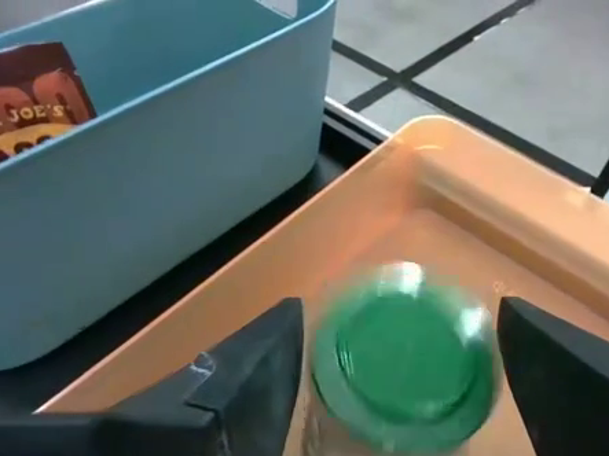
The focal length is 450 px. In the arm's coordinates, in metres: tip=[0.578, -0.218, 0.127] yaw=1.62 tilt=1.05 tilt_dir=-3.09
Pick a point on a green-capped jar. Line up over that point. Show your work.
Green-capped jar: pixel (404, 353)
Spot straight below the gripper: (410, 321)
Gap right in the picture ≈ -0.003 m
Gap up in the picture ≈ -0.011 m
Picture right, in the arm's axes = (cos(yaw), sin(yaw)) = (cos(1.62), sin(1.62)) = (-0.049, 0.999)
Picture up, in the arm's axes = (-sin(yaw), cos(yaw)) = (-0.999, -0.049)
Move = gap right × picture right + gap up × picture up = -0.003 × (-0.049, 0.999) + (-0.011) × (-0.999, -0.049) = (0.011, -0.002) m
New position = tip + move = (0.578, -0.218) + (0.011, -0.002) = (0.589, -0.220) m
Length of the move = √(0.011² + (-0.002)²) = 0.011 m
Lined up before moving (within 0.02 m)? 0.011 < 0.02, so yes
